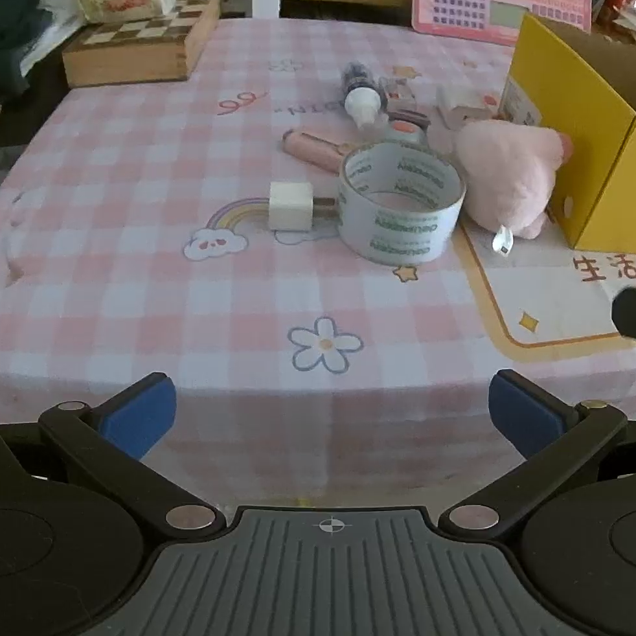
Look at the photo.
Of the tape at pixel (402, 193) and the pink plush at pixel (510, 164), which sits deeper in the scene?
The tape
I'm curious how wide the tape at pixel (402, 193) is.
~7.3 centimetres
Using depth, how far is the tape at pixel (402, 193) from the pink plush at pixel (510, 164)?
~9.2 centimetres
